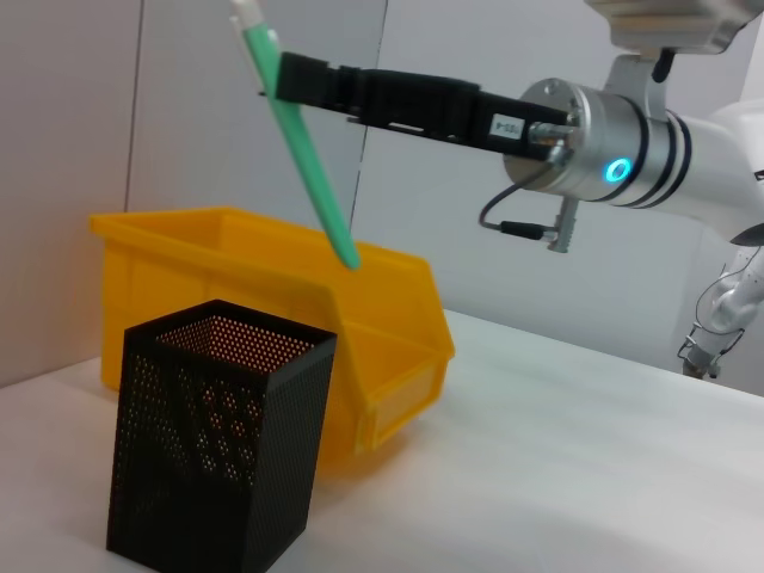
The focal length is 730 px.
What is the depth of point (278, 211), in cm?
74.2
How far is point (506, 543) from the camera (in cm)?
40.2
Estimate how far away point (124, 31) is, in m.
0.501
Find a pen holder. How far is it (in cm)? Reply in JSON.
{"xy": [223, 393], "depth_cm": 29.9}
